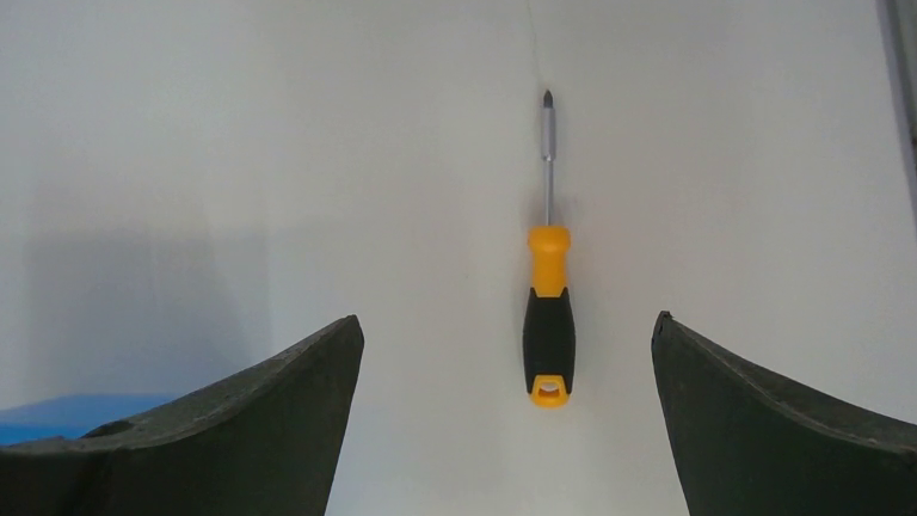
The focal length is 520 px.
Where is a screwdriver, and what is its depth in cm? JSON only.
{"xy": [549, 337], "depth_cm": 29.6}
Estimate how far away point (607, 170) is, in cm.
33.1
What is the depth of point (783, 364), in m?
0.322
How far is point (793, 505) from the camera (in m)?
0.075
